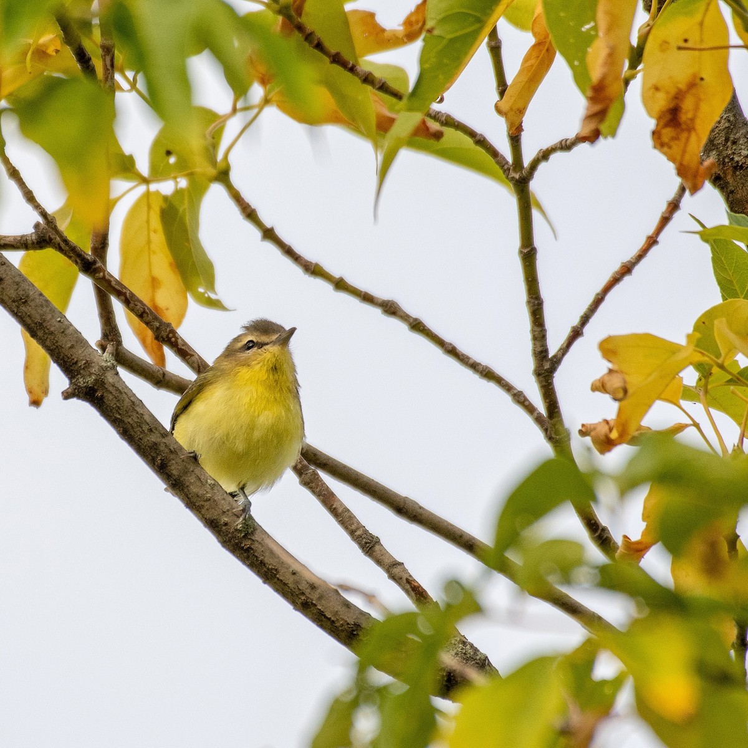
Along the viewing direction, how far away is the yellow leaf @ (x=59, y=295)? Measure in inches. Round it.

24 in

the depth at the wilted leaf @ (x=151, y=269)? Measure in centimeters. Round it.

63 cm

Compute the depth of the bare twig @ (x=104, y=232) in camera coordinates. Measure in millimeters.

620 mm

